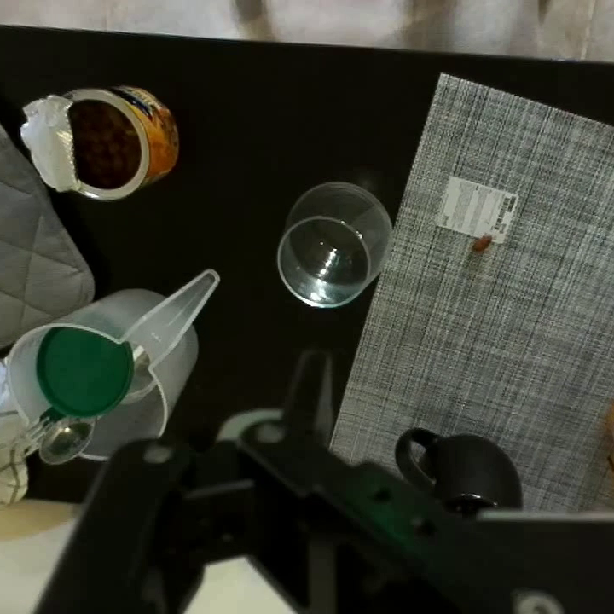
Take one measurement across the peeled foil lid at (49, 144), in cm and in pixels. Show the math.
Actual size ≈ 7.1 cm
Edges: (44, 98), (54, 188)
Size in pixels = sqrt((54 - 44)^2 + (188 - 98)^2) = 91 px
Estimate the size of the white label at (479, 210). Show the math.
Actual size ≈ 6.2 cm
Edges: (443, 200), (512, 220)
Size in pixels = sqrt((512 - 443)^2 + (220 - 200)^2) = 72 px
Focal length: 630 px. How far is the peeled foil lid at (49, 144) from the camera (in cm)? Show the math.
Depth = focal length * actual size / size in pixels = 630 * 7.1 / 91 = 49.2 cm
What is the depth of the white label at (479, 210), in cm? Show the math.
Depth = focal length * actual size / size in pixels = 630 * 6.2 / 72 = 54.2 cm
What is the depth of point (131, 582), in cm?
8.0
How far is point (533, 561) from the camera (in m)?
0.080
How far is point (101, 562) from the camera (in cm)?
8.3
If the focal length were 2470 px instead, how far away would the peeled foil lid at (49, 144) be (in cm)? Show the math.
Depth = focal length * actual size / size in pixels = 2470 * 7.1 / 91 = 192.7 cm
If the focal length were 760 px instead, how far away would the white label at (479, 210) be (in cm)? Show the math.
Depth = focal length * actual size / size in pixels = 760 * 6.2 / 72 = 65.4 cm
